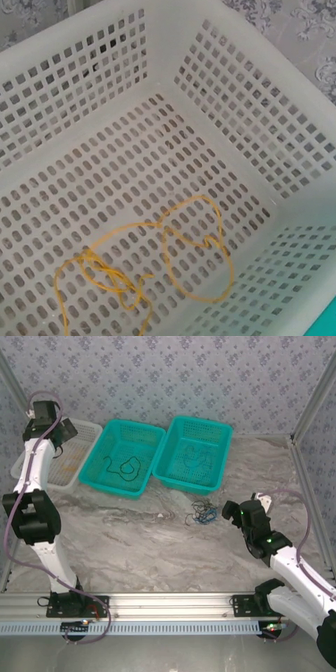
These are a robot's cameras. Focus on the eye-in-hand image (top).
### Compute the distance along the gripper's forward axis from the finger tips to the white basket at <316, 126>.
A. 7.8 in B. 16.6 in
A

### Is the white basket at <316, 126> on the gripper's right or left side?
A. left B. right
B

